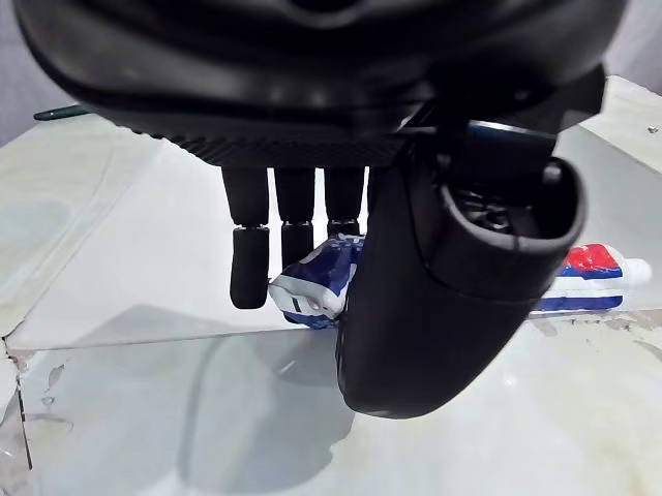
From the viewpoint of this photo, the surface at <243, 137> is 2.5 inches away.
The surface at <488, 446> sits 4.7 inches from the camera.
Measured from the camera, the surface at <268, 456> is 4.8 inches away.
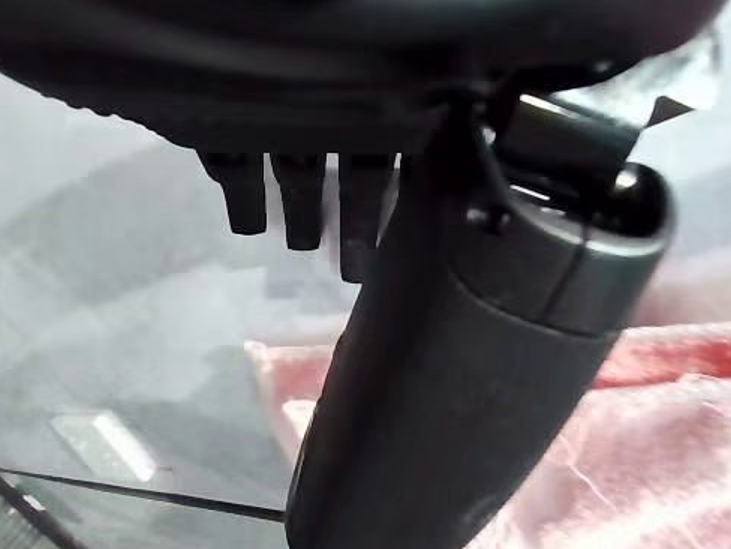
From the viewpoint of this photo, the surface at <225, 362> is 10.2 inches away.
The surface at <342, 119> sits 2.4 inches from the camera.
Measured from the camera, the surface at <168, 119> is 2.5 inches away.
